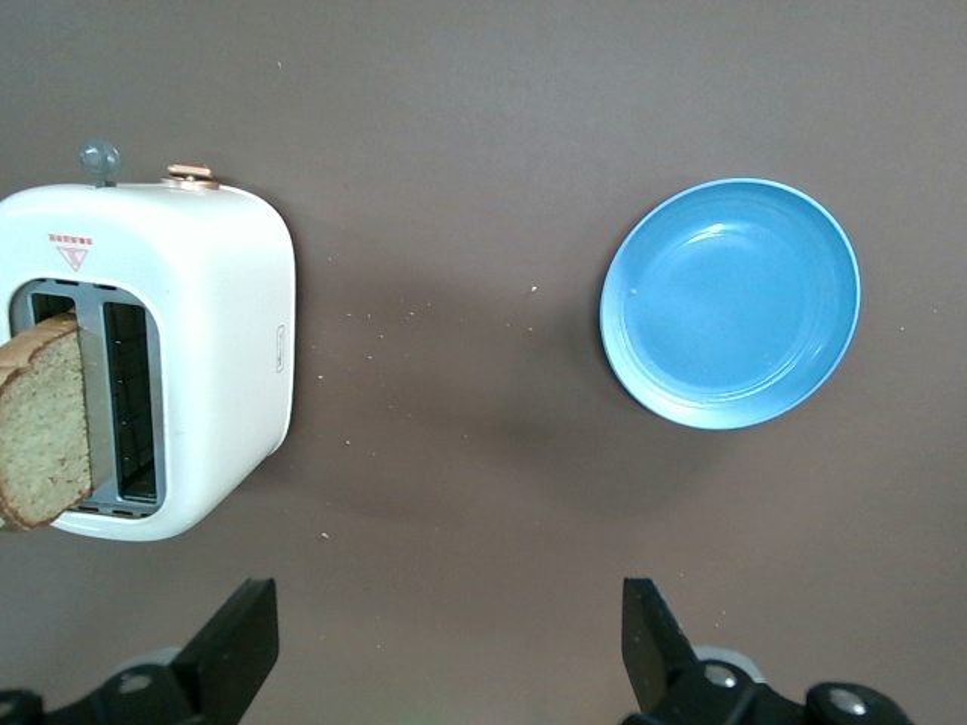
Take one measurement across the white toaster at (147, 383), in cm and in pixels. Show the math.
Real span ≈ 22.3 cm
Edge pixels: (147, 185), (147, 539)
Span in pixels = 539 - 185 = 354 px
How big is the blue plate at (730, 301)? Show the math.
Real span ≈ 19.5 cm
Edge pixels: (602, 303), (858, 303)
Span in pixels = 858 - 602 = 256 px
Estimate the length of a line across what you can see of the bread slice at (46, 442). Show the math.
Real span ≈ 11.5 cm
Edge pixels: (46, 320), (46, 523)
Span in pixels = 523 - 320 = 203 px
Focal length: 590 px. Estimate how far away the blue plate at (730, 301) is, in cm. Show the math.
Distance from the camera = focal length · real span / span in pixels = 590 · 19.5 / 256 = 44.9 cm
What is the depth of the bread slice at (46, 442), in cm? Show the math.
Distance from the camera = focal length · real span / span in pixels = 590 · 11.5 / 203 = 33.4 cm
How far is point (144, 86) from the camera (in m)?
0.449
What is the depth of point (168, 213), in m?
0.333
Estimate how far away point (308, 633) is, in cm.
59.0
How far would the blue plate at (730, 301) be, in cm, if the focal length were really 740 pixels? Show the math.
Distance from the camera = focal length · real span / span in pixels = 740 · 19.5 / 256 = 56.4 cm
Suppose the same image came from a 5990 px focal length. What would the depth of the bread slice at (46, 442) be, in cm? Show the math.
Distance from the camera = focal length · real span / span in pixels = 5990 · 11.5 / 203 = 339.3 cm
